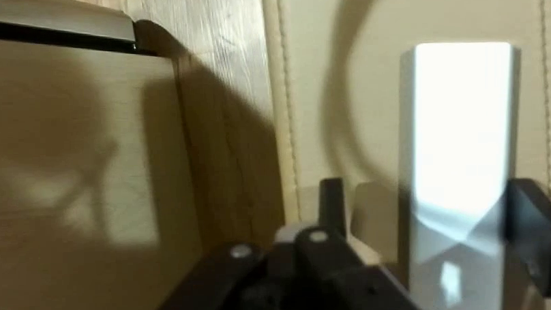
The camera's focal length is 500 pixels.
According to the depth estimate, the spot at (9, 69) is 0.631 meters from the camera.
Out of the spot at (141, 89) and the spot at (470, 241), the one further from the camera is the spot at (141, 89).
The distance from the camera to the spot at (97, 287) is 0.725 meters.
